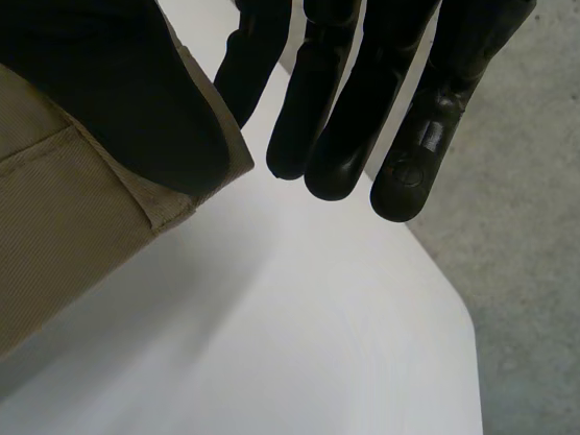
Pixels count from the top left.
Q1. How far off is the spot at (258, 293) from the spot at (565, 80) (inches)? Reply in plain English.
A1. The Euclidean distance from the spot at (565, 80) to the spot at (258, 293) measures 17.3 inches.

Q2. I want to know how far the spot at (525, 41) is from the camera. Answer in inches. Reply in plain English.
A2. The distance between the lens and the spot at (525, 41) is 18.6 inches.

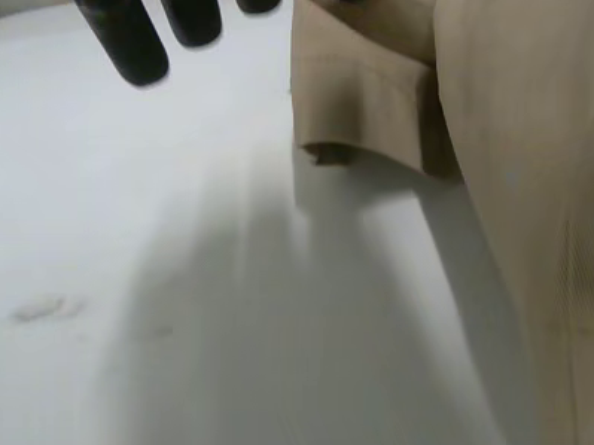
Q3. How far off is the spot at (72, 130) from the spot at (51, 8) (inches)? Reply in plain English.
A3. The Euclidean distance from the spot at (51, 8) to the spot at (72, 130) measures 17.1 inches.

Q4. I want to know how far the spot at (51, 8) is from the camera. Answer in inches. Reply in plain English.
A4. The distance between the lens and the spot at (51, 8) is 28.0 inches.

